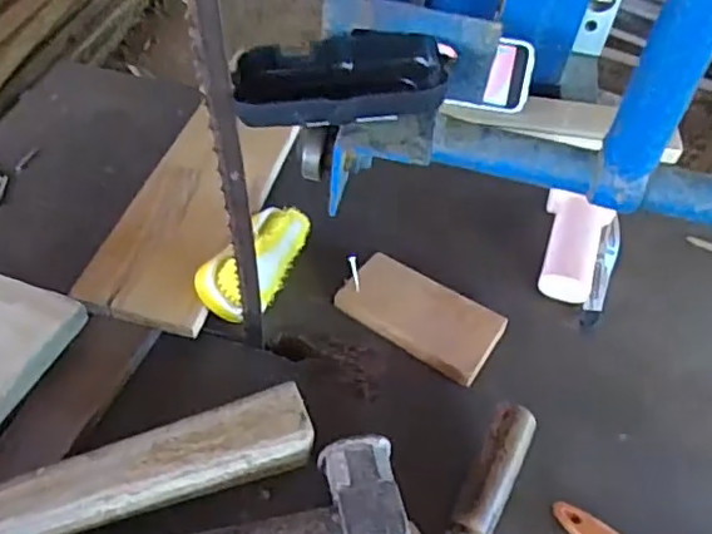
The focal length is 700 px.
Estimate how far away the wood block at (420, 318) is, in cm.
59.0
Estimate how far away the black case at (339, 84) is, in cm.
37.5
